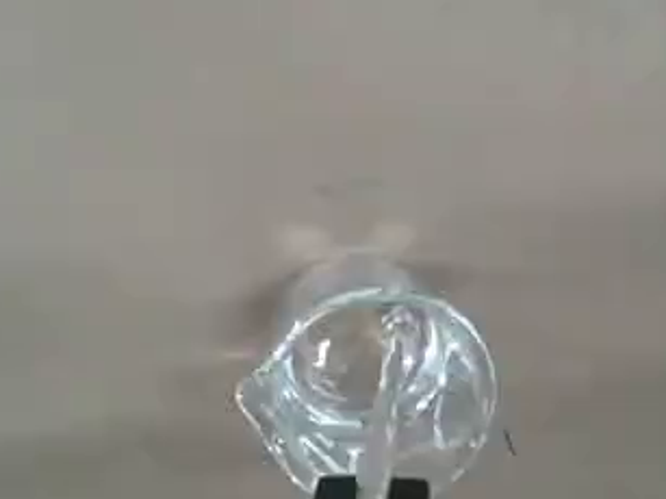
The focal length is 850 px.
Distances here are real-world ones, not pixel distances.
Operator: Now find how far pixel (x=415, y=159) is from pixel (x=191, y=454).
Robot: 122 mm
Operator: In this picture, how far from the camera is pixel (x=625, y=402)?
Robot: 291 mm
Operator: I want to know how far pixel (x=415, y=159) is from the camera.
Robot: 274 mm
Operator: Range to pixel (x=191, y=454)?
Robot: 283 mm
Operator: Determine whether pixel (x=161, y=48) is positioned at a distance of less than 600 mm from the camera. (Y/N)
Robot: Y
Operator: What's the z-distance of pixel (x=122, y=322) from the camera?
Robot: 275 mm
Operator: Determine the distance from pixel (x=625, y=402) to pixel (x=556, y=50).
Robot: 126 mm
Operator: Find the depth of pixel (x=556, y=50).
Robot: 271 mm
